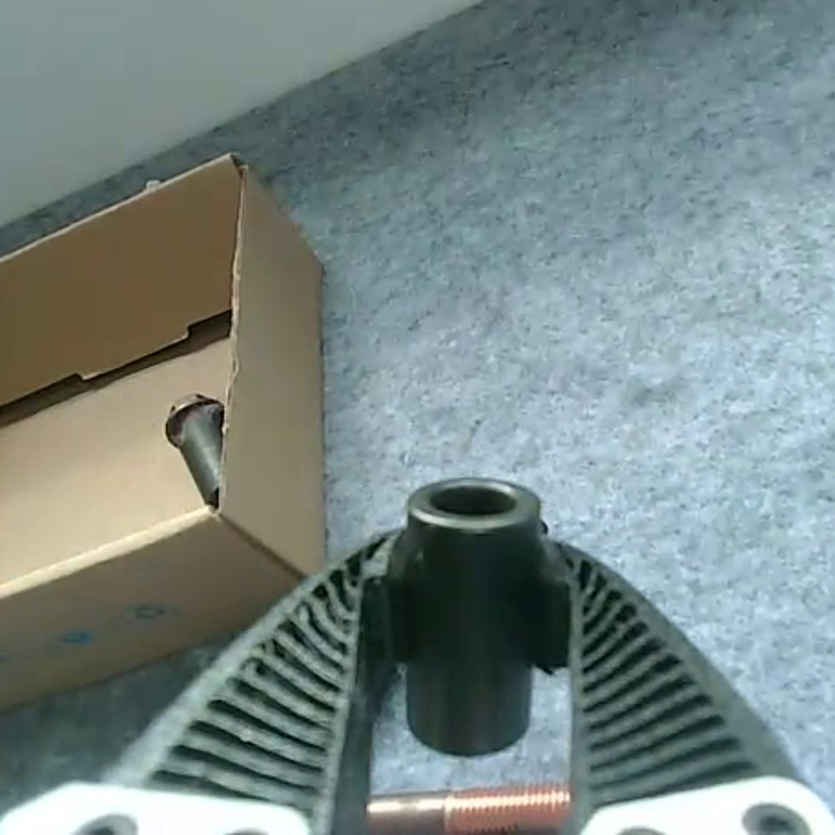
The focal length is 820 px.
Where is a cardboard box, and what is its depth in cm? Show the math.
Location: (48, 505)
Edges: (116, 206), (122, 669)
Size in the image = sqrt((122 - 116)^2 + (669 - 206)^2) = 463 px
Physical size ≈ 15.8 cm
Depth = focal length * physical size / size in the image = 820 * 15.8 / 463 = 28.0 cm
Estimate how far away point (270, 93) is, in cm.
42.4
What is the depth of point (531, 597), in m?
0.108
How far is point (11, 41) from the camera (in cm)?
38.7
